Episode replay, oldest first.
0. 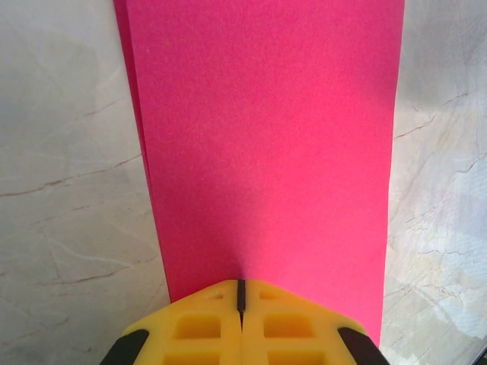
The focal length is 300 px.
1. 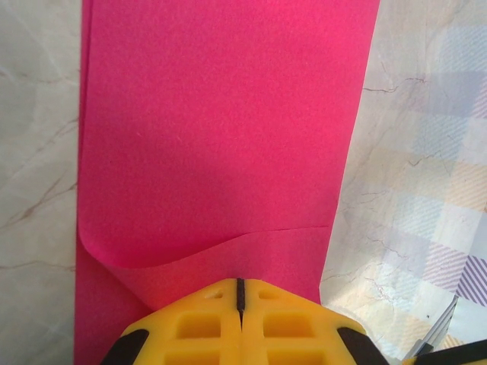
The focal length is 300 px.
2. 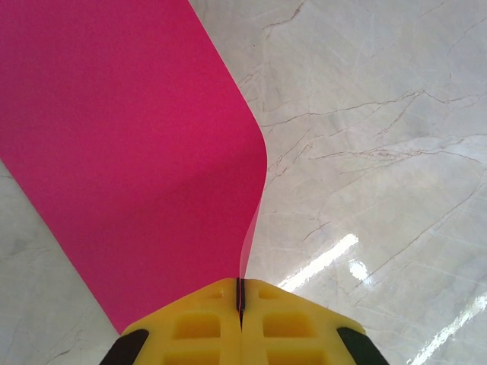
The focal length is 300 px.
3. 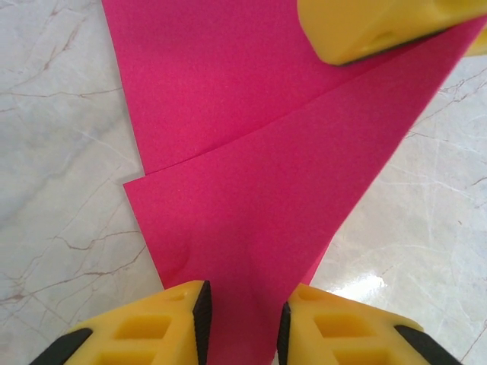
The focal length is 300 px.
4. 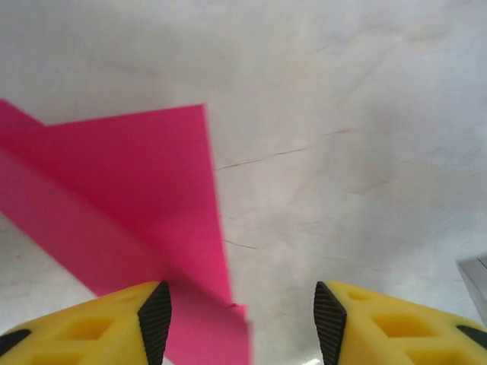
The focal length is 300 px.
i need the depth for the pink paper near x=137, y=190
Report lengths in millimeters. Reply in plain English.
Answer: Looking through the camera, the pink paper near x=137, y=190 is about 126 mm away.
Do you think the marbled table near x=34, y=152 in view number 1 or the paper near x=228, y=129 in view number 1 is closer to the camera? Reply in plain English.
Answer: The marbled table near x=34, y=152 in view number 1 and the paper near x=228, y=129 in view number 1 differ in depth, and the closer of them is the marbled table.
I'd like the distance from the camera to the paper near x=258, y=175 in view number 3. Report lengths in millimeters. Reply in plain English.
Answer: The camera depth at the paper near x=258, y=175 in view number 3 is 92 mm.
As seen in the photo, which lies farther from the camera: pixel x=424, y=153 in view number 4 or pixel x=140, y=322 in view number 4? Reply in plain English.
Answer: Comparing pixel x=140, y=322 in view number 4 and pixel x=424, y=153 in view number 4, the more distant object is pixel x=424, y=153 in view number 4.
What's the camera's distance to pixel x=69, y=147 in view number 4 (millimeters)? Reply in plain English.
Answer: The camera depth at pixel x=69, y=147 in view number 4 is 112 mm.
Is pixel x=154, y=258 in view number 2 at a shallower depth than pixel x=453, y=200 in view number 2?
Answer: Yes
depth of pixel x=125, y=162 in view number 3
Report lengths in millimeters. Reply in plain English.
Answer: From where the picture was taken, pixel x=125, y=162 in view number 3 is about 96 mm away.
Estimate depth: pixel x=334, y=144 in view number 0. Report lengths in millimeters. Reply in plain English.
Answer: Pixel x=334, y=144 in view number 0 is at a depth of 102 mm.
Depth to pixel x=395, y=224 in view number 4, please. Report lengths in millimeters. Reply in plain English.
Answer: From the lens, pixel x=395, y=224 in view number 4 is about 266 mm away.
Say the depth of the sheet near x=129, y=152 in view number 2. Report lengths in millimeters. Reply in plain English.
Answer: The range from the camera to the sheet near x=129, y=152 in view number 2 is 135 mm.
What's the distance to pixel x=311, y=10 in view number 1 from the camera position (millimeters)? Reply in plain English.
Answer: The camera sees pixel x=311, y=10 in view number 1 at a depth of 85 mm.
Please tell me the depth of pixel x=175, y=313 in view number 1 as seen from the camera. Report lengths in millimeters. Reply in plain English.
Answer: The distance from the camera to pixel x=175, y=313 in view number 1 is 70 mm.
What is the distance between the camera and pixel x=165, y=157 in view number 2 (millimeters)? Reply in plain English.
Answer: The depth of pixel x=165, y=157 in view number 2 is 138 mm.
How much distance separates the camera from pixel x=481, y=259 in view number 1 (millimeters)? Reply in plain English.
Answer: The distance from the camera to pixel x=481, y=259 in view number 1 is 570 mm.
